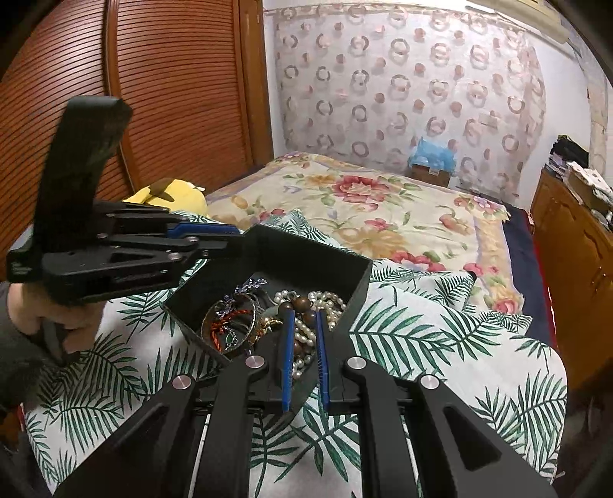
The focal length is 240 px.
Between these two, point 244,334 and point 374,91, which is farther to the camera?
point 374,91

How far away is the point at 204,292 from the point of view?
20.2 cm

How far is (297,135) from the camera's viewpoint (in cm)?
203.4

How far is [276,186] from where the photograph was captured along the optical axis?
3.464ft

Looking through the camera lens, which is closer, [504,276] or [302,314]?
[302,314]

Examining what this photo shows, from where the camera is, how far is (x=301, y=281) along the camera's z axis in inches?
9.34

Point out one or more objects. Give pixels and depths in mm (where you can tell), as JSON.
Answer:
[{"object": "red cord bracelet", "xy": [222, 330]}, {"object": "wooden slatted door", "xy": [153, 96], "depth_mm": 617}, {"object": "black open box", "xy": [302, 255], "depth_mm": 222}, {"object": "pearl necklace", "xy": [306, 338]}]

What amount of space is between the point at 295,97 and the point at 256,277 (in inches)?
84.02

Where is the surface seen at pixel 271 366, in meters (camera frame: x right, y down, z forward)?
(-0.013, 0.040, 0.081)

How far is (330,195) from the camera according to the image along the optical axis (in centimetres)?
101.4

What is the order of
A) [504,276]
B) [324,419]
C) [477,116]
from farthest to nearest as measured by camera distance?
[477,116], [504,276], [324,419]

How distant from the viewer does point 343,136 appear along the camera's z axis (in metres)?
1.847

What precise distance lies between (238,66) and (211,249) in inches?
50.58

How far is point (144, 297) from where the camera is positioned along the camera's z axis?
247 millimetres

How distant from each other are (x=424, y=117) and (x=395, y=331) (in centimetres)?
188.7

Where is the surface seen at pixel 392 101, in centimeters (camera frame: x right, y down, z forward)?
(68.3, -123.0, 146.2)

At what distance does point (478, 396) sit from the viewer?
0.437 feet

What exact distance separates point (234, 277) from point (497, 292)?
73.1 centimetres
